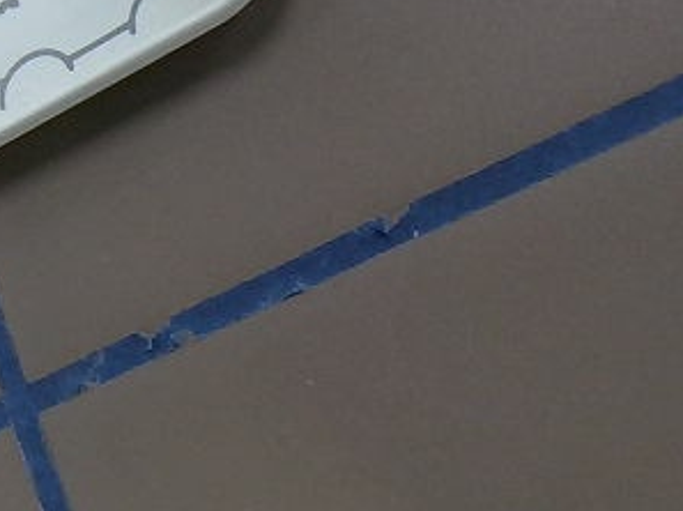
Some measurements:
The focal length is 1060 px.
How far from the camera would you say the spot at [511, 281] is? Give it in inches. 11.4in
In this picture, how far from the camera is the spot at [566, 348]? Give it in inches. 11.1in
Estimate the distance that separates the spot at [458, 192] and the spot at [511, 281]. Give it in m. 0.029m
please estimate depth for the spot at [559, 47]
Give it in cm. 29.1cm
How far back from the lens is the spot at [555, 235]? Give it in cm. 28.6cm
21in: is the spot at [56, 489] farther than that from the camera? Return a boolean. false
